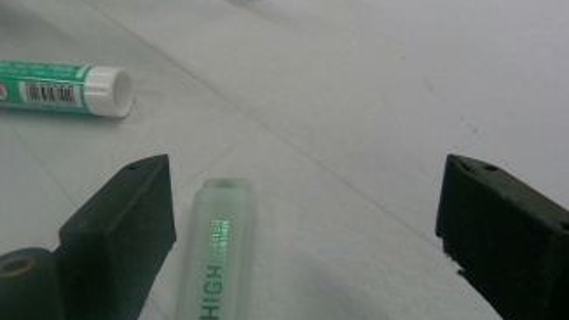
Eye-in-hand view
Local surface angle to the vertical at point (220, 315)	85°
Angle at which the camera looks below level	52°
